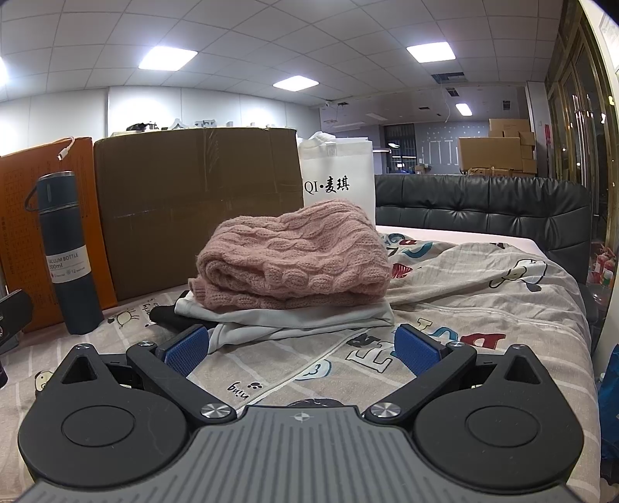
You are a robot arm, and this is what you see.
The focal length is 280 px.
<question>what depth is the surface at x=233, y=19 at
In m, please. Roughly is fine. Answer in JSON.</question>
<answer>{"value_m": 2.02}</answer>
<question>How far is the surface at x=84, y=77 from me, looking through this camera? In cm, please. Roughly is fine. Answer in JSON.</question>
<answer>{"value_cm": 218}</answer>
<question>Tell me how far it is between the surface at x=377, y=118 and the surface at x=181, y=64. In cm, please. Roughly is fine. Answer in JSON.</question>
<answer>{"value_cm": 418}</answer>
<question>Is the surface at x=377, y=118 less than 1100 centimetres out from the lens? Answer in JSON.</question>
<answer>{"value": true}</answer>
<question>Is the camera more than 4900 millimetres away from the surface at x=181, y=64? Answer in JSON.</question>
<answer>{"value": false}</answer>
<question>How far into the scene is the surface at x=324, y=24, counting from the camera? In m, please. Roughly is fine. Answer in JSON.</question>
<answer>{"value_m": 2.29}</answer>
